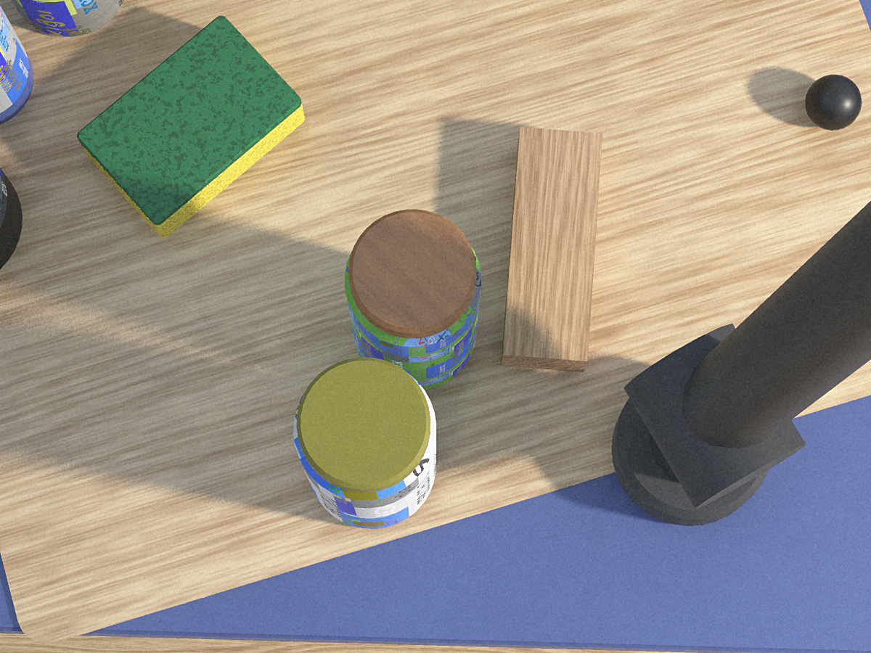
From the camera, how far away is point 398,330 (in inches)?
36.11

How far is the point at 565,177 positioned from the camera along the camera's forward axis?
41.18 inches

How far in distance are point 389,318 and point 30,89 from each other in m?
0.291

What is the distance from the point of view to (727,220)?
107.1cm

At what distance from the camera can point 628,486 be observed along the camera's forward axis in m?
1.017

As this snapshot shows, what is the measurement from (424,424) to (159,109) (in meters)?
0.259

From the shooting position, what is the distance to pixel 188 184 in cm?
104.1

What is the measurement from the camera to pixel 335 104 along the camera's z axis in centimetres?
108.5

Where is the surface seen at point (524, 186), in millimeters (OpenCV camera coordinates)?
(47, -75, 1045)

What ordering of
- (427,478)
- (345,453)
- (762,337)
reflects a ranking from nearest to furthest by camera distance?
(762,337)
(345,453)
(427,478)

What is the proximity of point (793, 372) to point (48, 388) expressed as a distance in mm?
428

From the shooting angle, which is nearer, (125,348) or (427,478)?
(427,478)

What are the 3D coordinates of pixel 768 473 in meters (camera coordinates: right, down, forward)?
(0.176, 0.078, 1.043)

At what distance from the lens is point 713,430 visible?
35.32 inches

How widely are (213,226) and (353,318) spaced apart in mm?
150

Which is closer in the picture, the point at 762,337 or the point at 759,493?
the point at 762,337

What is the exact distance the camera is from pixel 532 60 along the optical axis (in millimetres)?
1091

